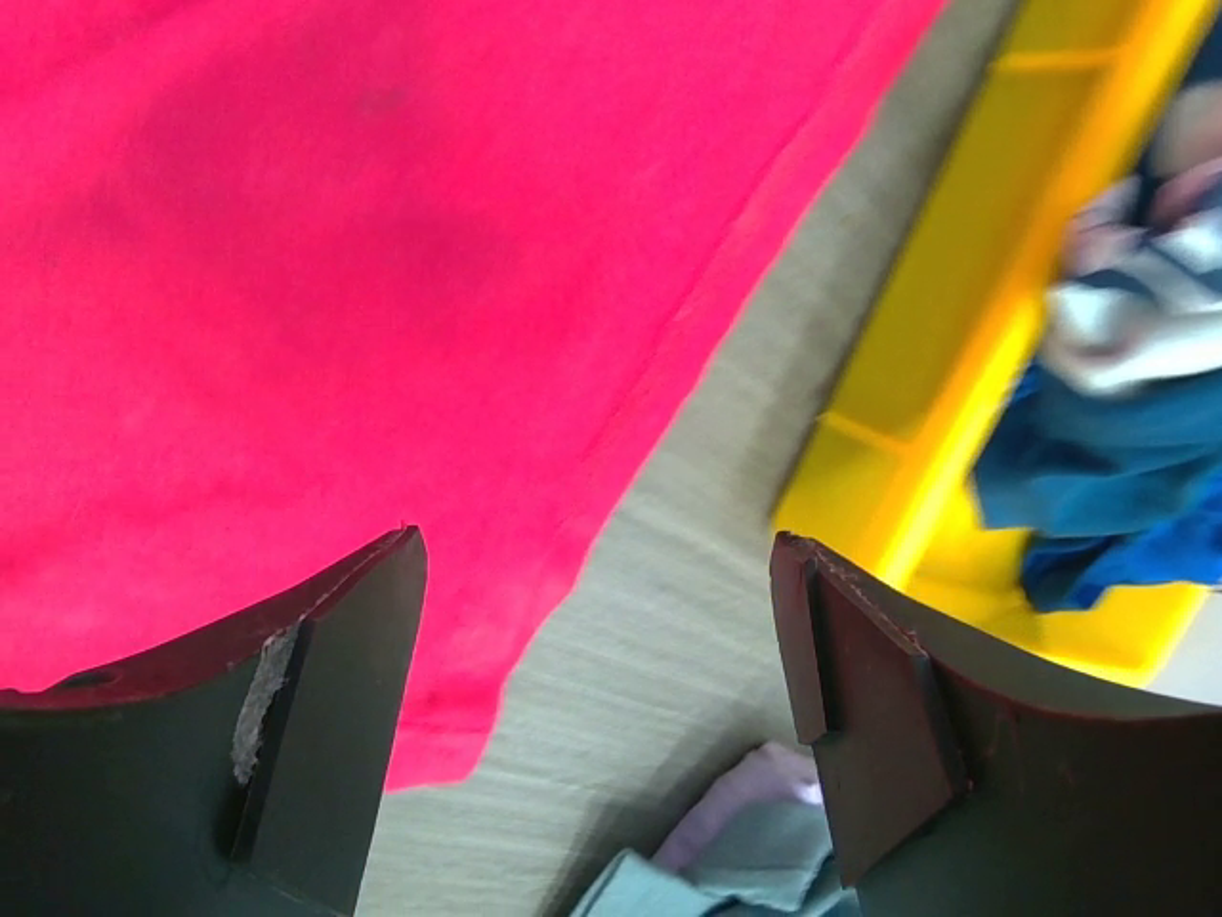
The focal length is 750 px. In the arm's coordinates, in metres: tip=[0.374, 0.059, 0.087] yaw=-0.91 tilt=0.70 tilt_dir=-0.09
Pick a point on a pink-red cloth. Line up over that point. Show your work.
Pink-red cloth: at (358, 268)
Where the gripper would land: (479, 439)
Error right in the image: about -0.027 m
Error up in the image: about 0.048 m
Image right, in the arm's axes = (cos(yaw), sin(yaw)) = (cos(-0.91), sin(-0.91)) = (0.614, -0.790)
Image up, in the arm's axes = (-sin(yaw), cos(yaw)) = (0.790, 0.614)
Move = error right * image right + error up * image up = -0.027 * (0.614, -0.790) + 0.048 * (0.790, 0.614) = (0.021, 0.051) m
Target = tip + move = (0.374, 0.059) + (0.021, 0.051) = (0.395, 0.110) m
Distance to move = sqrt(0.021^2 + 0.051^2) = 0.055 m
Already lined up (within 0.02 m)? 0.055 >= 0.02, so no
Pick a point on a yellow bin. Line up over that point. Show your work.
Yellow bin: at (1079, 81)
Where the gripper would land: (479, 439)
Error right in the image: about 0.171 m
Error up in the image: about 0.094 m
Image right, in the arm's axes = (cos(yaw), sin(yaw)) = (cos(-0.91), sin(-0.91)) = (0.614, -0.790)
Image up, in the arm's axes = (-sin(yaw), cos(yaw)) = (0.790, 0.614)
Move = error right * image right + error up * image up = 0.171 * (0.614, -0.790) + 0.094 * (0.790, 0.614) = (0.179, -0.077) m
Target = tip + move = (0.374, 0.059) + (0.179, -0.077) = (0.553, -0.018) m
Distance to move = sqrt(0.179^2 + (-0.077)^2) = 0.195 m
Already lined up (within 0.02 m)? 0.195 >= 0.02, so no
